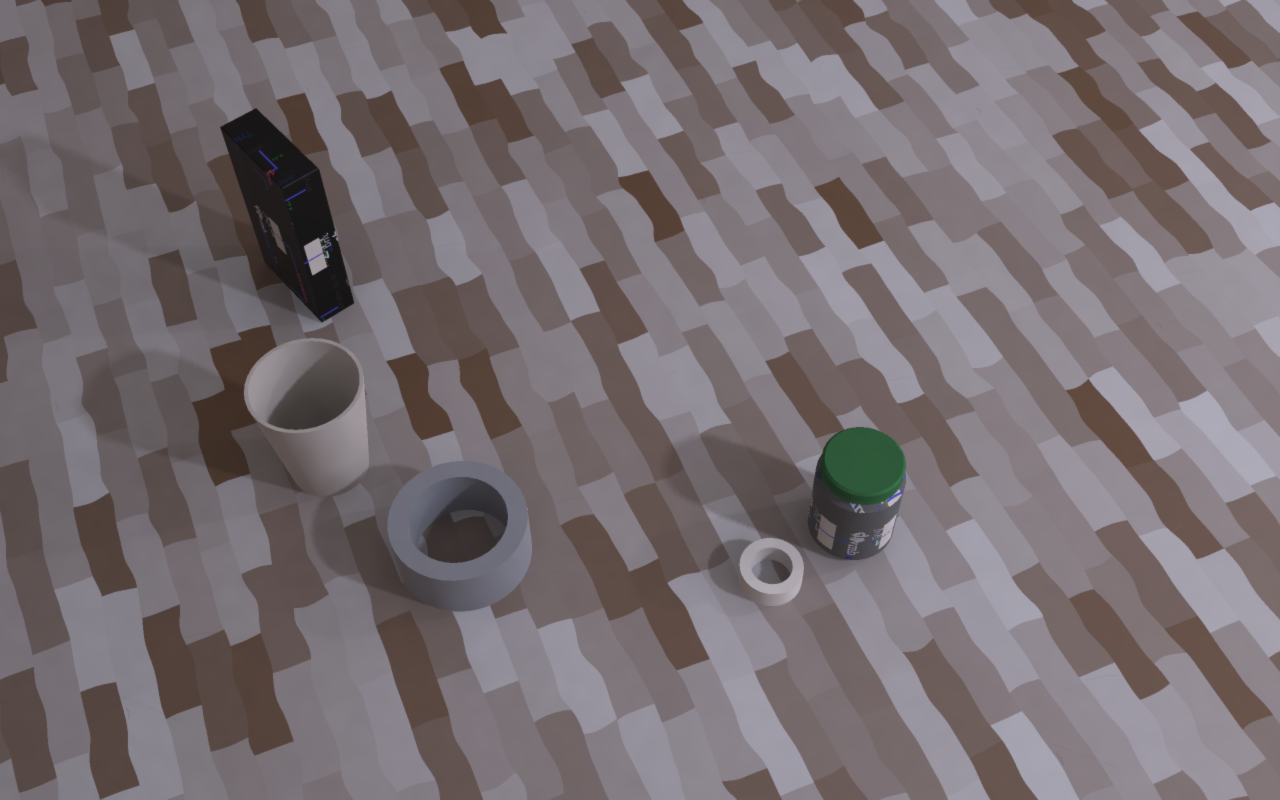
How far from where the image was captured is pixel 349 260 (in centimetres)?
128.8

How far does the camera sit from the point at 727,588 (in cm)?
108.5

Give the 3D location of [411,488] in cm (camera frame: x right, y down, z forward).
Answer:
(-17.5, 6.8, 108.4)

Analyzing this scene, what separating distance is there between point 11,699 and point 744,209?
29.22 inches

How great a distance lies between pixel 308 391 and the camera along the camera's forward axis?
3.709 ft

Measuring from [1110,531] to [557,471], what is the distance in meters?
0.441

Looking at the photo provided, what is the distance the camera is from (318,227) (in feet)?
3.822

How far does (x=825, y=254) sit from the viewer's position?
4.225 feet

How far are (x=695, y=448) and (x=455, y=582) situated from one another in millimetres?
239

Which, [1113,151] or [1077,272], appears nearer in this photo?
[1077,272]

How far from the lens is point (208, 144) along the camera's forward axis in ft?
4.523

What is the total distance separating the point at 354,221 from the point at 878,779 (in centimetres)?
69.2

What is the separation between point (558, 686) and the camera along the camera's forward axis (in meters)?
1.038

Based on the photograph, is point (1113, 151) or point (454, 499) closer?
point (454, 499)

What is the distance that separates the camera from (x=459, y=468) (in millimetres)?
1095

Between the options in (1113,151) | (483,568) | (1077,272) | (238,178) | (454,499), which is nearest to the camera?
(483,568)

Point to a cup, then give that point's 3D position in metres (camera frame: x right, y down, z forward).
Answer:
[311,400], at (-0.264, 0.000, 1.138)

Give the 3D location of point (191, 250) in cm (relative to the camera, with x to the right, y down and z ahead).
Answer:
(-41.1, -13.7, 129.6)
